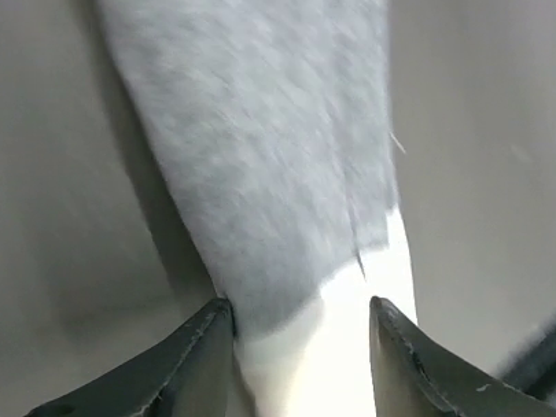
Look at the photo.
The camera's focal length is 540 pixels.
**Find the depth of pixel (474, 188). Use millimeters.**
The camera is 224 mm from pixel (474, 188).

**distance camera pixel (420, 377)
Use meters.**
It's roughly 0.088 m from the lens.

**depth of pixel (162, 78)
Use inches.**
I'd say 5.5 in.

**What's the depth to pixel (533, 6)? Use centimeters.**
23.6 cm from the camera.

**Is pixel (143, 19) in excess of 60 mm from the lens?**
Yep.

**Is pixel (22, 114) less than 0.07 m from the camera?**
Nope.

